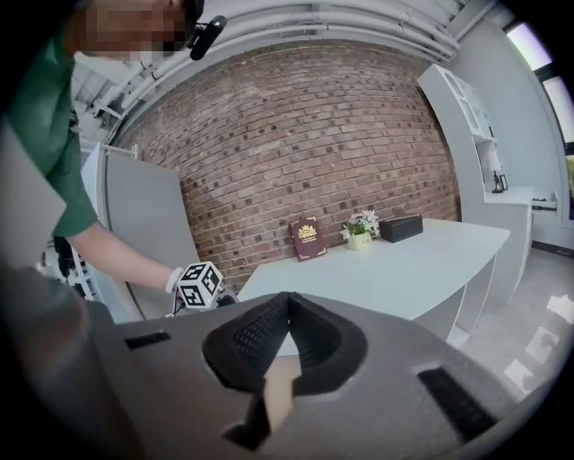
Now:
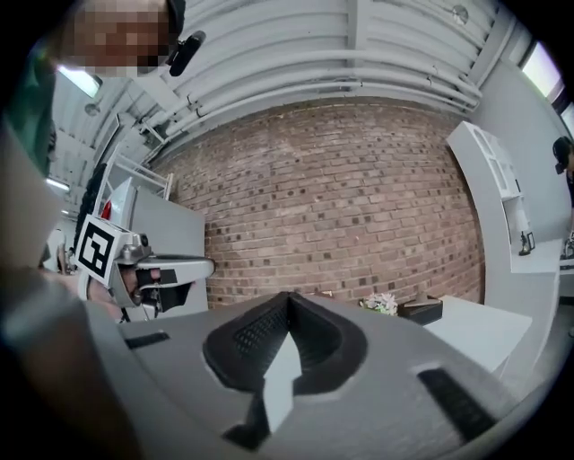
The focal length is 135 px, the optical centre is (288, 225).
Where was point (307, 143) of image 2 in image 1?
[273, 83]
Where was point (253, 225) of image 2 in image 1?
[228, 169]
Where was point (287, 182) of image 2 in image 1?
[257, 122]
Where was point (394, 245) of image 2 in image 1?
[368, 170]
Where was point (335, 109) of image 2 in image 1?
[301, 50]
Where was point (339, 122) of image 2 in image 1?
[305, 62]
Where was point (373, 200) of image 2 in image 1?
[344, 130]
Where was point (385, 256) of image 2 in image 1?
[361, 180]
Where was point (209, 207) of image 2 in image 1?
[180, 164]
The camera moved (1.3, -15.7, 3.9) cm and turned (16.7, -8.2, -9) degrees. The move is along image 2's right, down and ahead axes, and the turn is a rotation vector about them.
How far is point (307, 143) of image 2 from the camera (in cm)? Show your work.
Match in image 1: (273, 83)
Lens distortion: too large to triangulate
Depth by eye ≈ 92.6 cm
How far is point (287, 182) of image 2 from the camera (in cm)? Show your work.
Match in image 1: (257, 122)
Lens distortion: too large to triangulate
Depth by eye ≈ 88.8 cm
